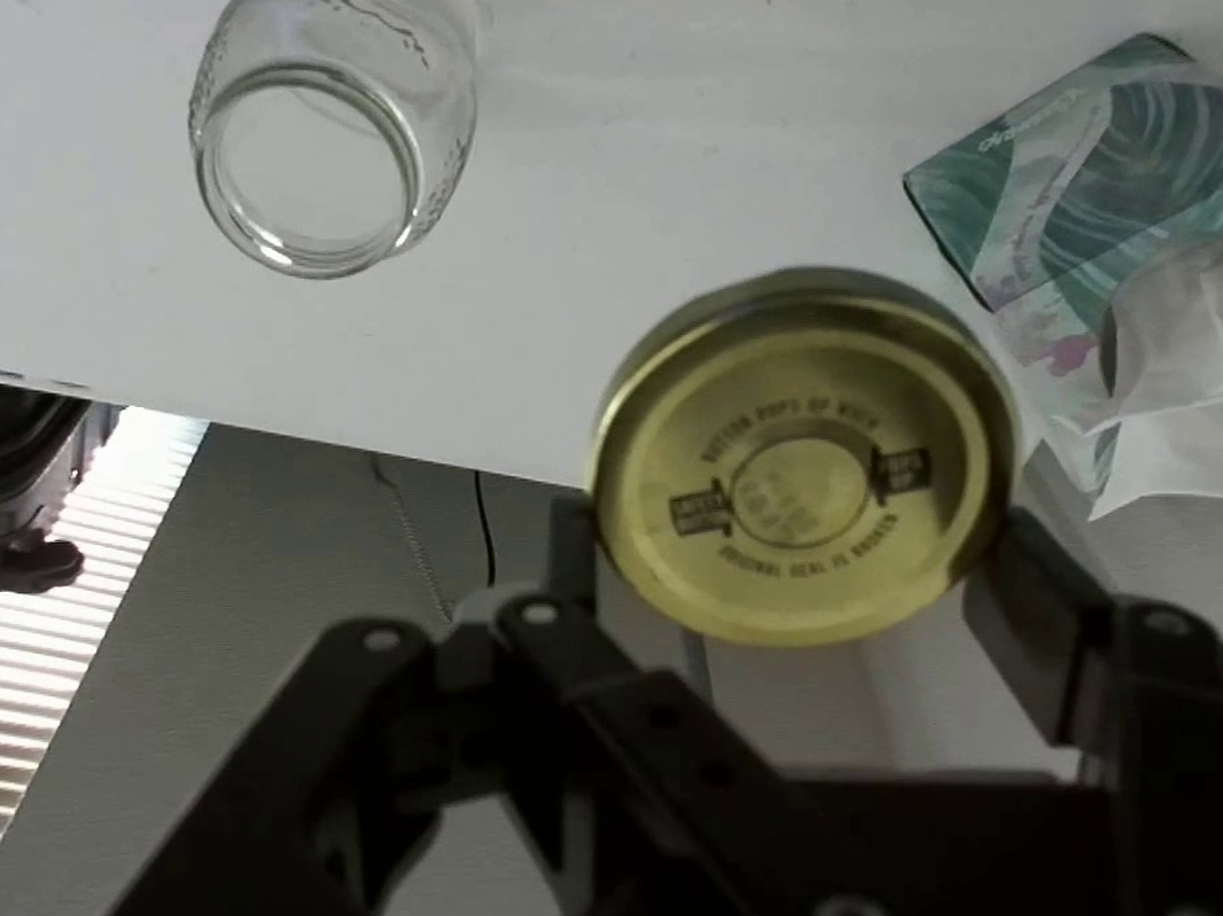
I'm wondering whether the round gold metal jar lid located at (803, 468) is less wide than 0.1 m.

Yes.

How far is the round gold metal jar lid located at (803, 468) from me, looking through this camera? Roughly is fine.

Roughly 15 cm.

